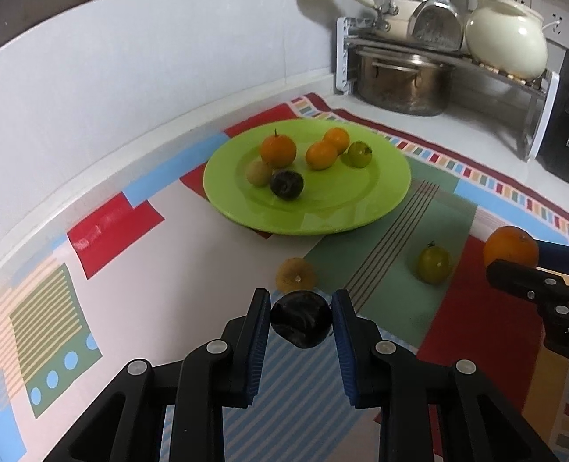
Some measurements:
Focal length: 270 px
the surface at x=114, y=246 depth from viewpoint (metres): 0.24
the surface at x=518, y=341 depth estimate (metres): 0.13
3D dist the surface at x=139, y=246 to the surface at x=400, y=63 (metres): 0.46
